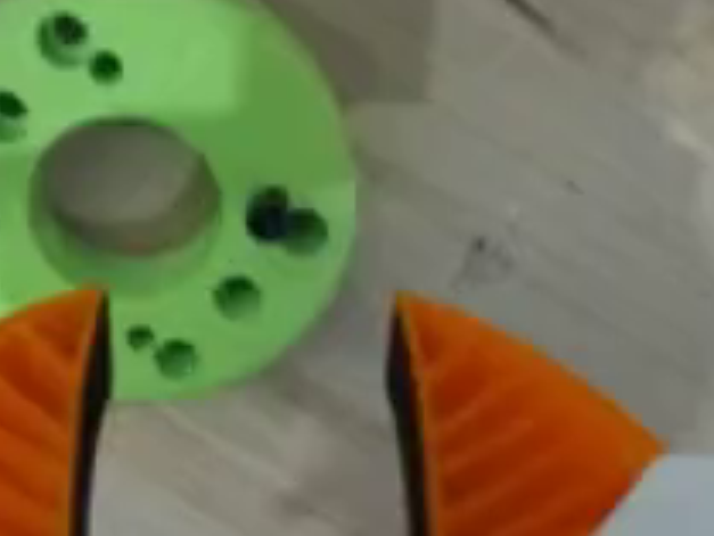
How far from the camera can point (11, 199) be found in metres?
0.232

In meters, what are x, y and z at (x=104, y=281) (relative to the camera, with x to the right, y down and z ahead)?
(-0.051, 0.003, 0.248)

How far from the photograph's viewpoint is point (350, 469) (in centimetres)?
28.8

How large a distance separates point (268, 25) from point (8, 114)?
0.053 metres

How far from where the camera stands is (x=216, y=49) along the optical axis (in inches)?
8.75

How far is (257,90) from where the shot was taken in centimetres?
22.6

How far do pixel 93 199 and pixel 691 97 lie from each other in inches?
4.71

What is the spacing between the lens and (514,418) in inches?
6.41

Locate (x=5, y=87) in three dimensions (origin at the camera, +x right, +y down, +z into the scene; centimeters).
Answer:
(-6.4, -3.3, 22.2)

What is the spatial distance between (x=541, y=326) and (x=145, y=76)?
4.08 inches

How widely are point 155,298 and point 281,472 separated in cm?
6.4

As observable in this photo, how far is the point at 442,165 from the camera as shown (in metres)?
0.255

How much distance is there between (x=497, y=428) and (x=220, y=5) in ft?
0.320

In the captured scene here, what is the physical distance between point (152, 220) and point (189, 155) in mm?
16

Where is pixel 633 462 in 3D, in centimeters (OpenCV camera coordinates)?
(3.2, 2.3, 15.1)

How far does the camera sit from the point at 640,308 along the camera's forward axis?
0.272m

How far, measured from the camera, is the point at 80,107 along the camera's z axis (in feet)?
0.736

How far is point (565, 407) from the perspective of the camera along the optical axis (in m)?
0.163
